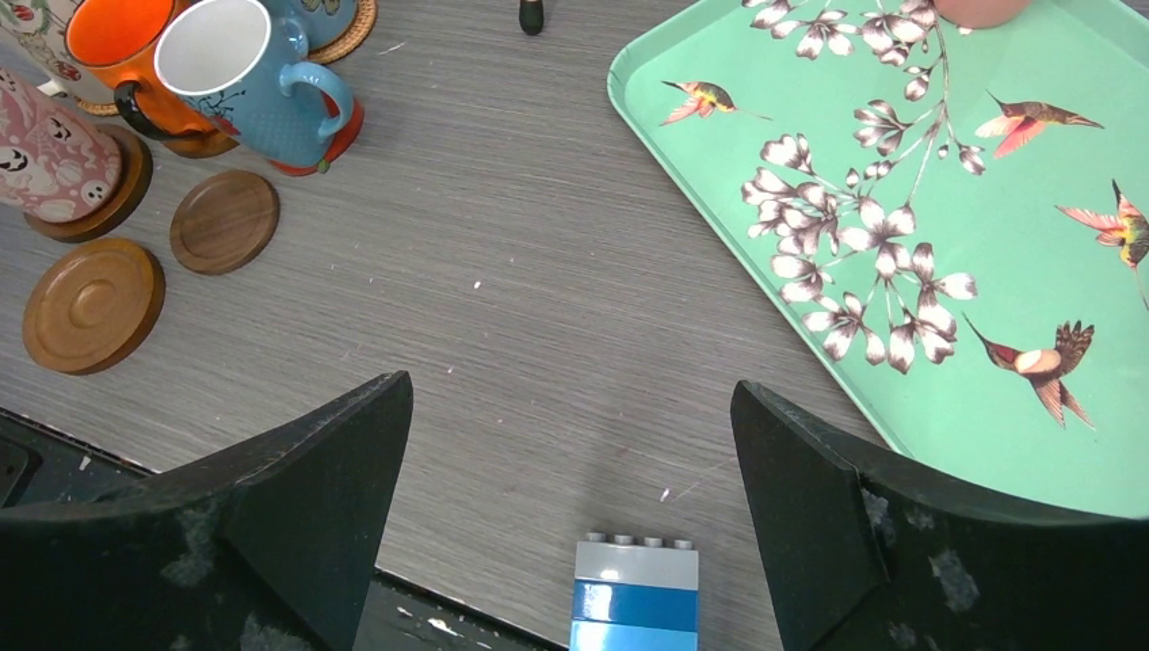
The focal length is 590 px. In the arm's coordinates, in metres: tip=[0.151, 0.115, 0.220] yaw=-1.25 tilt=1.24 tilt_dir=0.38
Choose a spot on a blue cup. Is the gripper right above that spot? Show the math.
Blue cup: pixel (229, 67)
Going straight down, the gripper lands at: (634, 479)
Offset right in the picture ≈ -0.261 m
Offset up in the picture ≈ 0.266 m
Picture right, in the arm's axes = (cos(yaw), sin(yaw)) = (cos(-1.25), sin(-1.25)) = (0.315, -0.949)
Picture up, in the arm's axes = (-sin(yaw), cos(yaw)) = (0.949, 0.315)
Move = offset right × picture right + offset up × picture up = -0.261 × (0.315, -0.949) + 0.266 × (0.949, 0.315) = (0.170, 0.331) m
Goal = tip + move = (0.151, 0.115) + (0.170, 0.331) = (0.321, 0.446) m
Length of the move = √(0.170² + 0.331²) = 0.372 m
Lined up (within 0.02 m)? 0.372 ≥ 0.02, so no
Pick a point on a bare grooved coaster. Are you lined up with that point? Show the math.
Bare grooved coaster: pixel (225, 220)
Going straight down, the gripper lands at: (634, 479)
Offset right in the picture ≈ -0.311 m
Offset up in the picture ≈ 0.196 m
Picture right, in the arm's axes = (cos(yaw), sin(yaw)) = (cos(-1.25), sin(-1.25)) = (0.315, -0.949)
Picture up, in the arm's axes = (-sin(yaw), cos(yaw)) = (0.949, 0.315)
Move = offset right × picture right + offset up × picture up = -0.311 × (0.315, -0.949) + 0.196 × (0.949, 0.315) = (0.088, 0.357) m
Goal = tip + move = (0.151, 0.115) + (0.088, 0.357) = (0.239, 0.472) m
Length of the move = √(0.088² + 0.357²) = 0.368 m
Lined up (within 0.02 m)? 0.368 ≥ 0.02, so no
